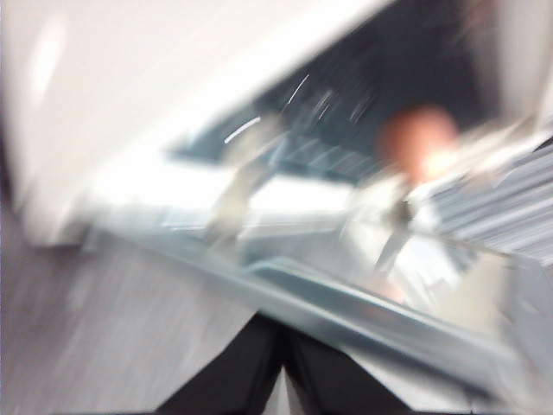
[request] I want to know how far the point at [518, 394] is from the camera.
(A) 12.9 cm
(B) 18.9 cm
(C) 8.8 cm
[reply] A
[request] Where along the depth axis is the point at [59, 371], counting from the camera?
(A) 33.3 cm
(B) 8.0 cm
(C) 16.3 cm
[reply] C
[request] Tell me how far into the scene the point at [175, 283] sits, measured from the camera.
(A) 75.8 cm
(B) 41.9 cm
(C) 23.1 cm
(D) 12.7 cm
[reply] C
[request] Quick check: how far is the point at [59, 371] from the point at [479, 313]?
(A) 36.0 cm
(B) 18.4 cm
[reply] B
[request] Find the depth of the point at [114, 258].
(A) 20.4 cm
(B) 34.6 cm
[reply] A
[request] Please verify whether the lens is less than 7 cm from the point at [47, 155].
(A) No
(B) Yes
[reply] A
